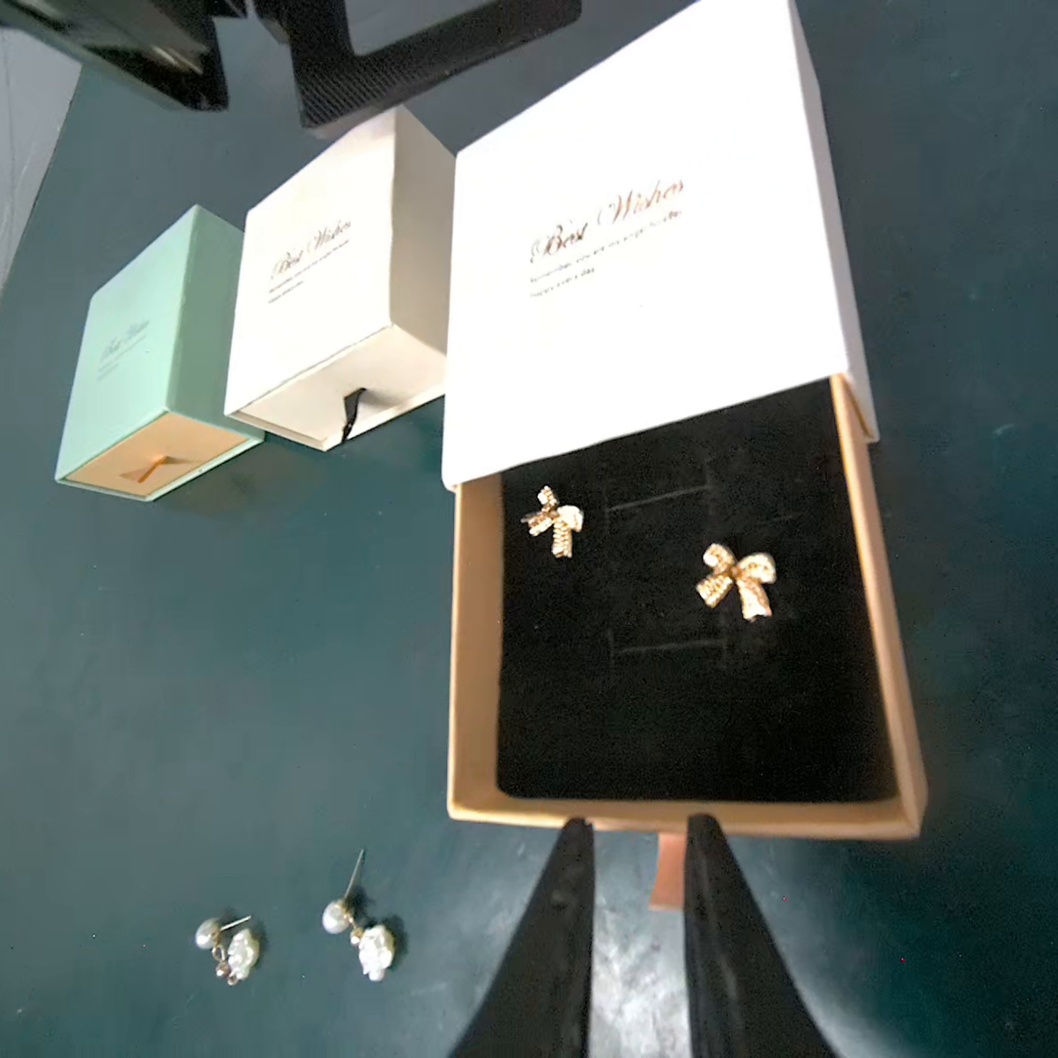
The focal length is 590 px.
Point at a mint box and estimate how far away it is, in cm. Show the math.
Location: (147, 431)
Edges: (150, 499), (208, 211)
Size in pixels = √((208 - 150)² + (499 - 211)²) = 294 px
Real size ≈ 12.7 cm
Depth = focal length × real size / size in pixels = 590 × 12.7 / 294 = 25.5 cm
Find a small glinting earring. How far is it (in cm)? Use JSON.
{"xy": [559, 519], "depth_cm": 14.2}
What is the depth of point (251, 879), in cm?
19.7
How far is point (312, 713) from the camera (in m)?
0.20
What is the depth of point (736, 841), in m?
0.13
